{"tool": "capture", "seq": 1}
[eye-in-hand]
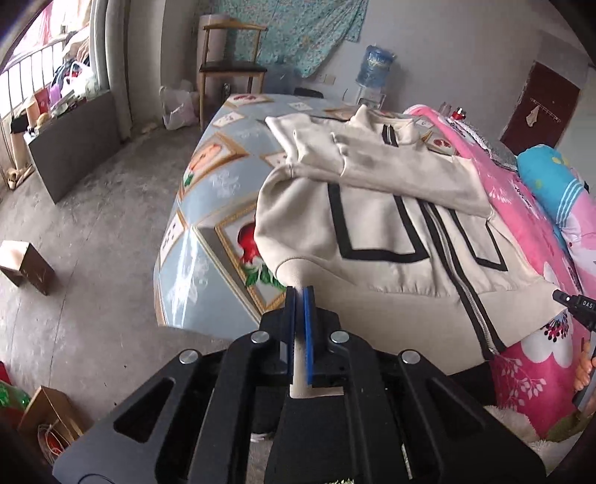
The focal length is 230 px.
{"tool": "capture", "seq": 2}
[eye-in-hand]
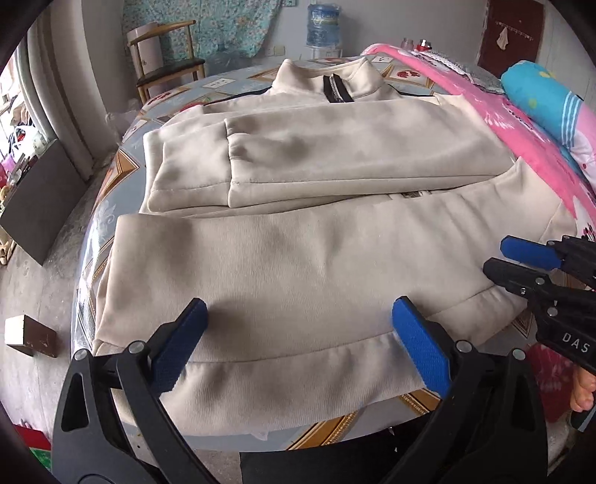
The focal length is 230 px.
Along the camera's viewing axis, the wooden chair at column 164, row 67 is 957 millimetres out.
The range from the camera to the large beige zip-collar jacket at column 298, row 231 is 142 millimetres.
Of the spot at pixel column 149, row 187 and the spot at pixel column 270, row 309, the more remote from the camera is the spot at pixel column 149, row 187.
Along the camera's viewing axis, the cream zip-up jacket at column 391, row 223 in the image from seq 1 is 275 millimetres out.
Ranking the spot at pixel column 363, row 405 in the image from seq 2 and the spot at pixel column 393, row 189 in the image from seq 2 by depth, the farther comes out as the spot at pixel column 393, row 189 in the image from seq 2.
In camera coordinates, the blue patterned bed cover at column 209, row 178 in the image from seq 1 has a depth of 285 millimetres.
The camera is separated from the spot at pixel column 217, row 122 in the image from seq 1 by 420 millimetres.
